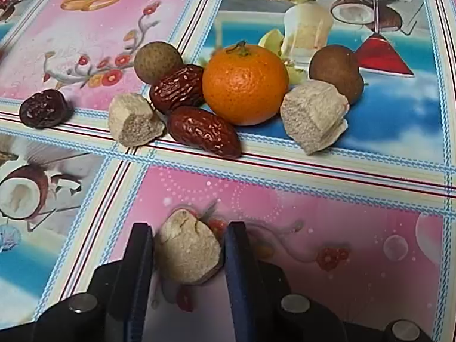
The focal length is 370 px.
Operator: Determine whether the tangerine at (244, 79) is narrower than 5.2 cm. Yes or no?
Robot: Yes
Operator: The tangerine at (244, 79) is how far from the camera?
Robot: About 5.4 in
